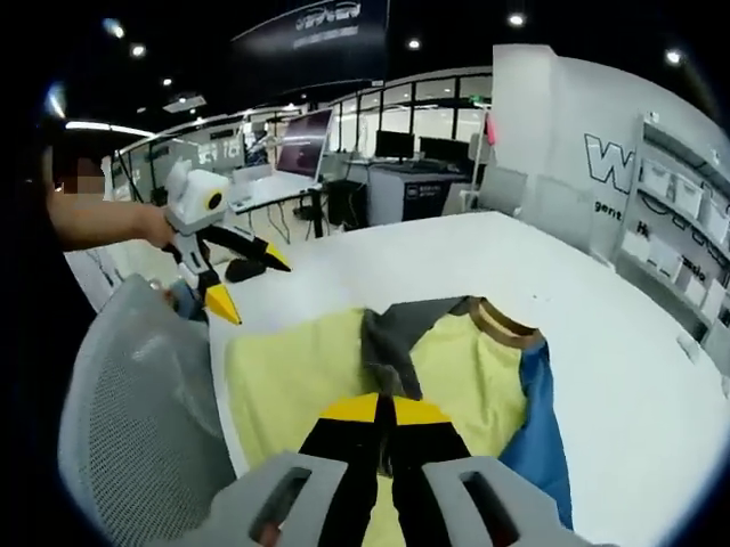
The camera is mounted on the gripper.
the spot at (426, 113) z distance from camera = 3431 millimetres
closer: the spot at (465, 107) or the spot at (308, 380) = the spot at (308, 380)
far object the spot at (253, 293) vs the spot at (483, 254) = the spot at (483, 254)
